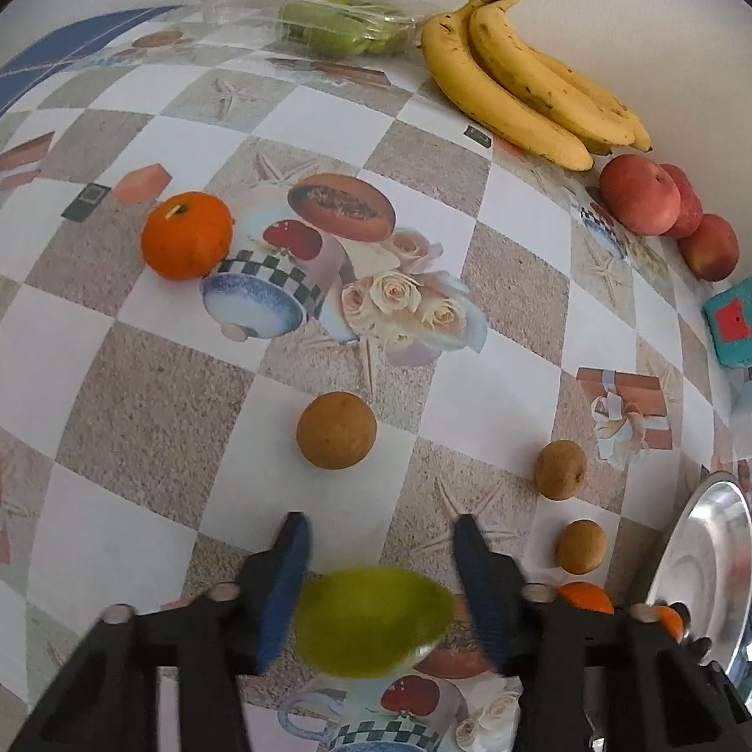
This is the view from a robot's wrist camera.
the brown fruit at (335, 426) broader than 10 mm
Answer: yep
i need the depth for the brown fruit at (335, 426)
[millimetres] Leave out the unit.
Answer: 118
